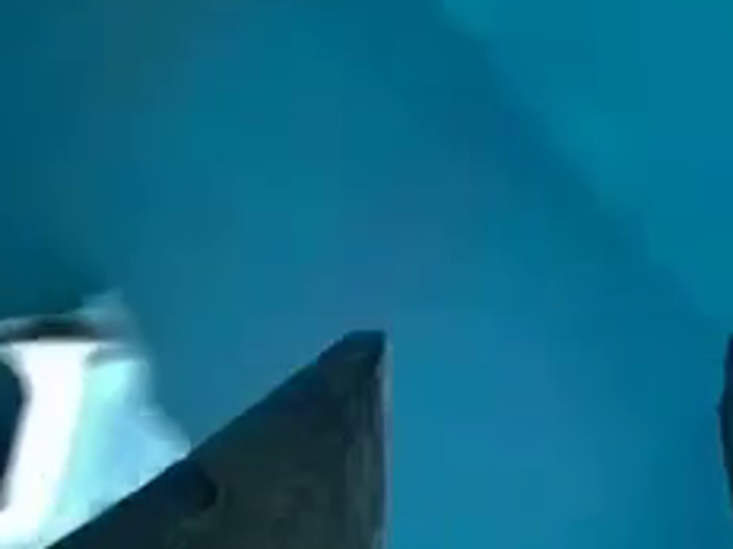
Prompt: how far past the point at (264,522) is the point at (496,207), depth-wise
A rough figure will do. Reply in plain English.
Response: 0.11 m farther.

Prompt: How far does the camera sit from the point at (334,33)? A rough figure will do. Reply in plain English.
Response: About 0.15 m from the camera.

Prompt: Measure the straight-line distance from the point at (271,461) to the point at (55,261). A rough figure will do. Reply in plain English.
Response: My estimate is 0.08 m.

